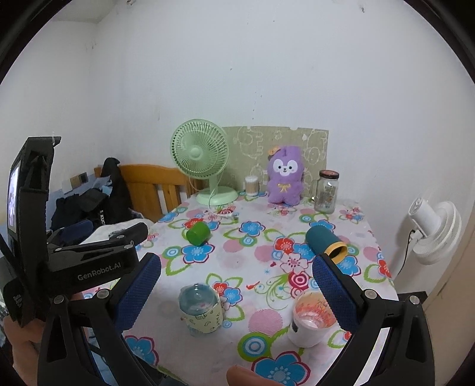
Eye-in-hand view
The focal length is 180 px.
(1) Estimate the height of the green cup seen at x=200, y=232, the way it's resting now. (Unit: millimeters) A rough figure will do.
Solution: Approx. 50 millimeters
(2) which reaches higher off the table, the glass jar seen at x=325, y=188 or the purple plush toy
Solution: The purple plush toy
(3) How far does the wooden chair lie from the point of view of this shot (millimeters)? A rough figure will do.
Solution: Approx. 974 millimeters
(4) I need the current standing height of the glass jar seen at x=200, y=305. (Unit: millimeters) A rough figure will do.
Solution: Approx. 72 millimeters
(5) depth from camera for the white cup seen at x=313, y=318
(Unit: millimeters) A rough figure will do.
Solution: Approx. 239 millimeters
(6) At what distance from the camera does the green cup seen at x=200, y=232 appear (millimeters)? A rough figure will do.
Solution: Approx. 464 millimeters
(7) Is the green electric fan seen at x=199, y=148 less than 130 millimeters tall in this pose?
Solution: No
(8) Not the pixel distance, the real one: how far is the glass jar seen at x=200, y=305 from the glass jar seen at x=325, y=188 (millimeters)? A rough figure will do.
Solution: Approx. 527 millimeters
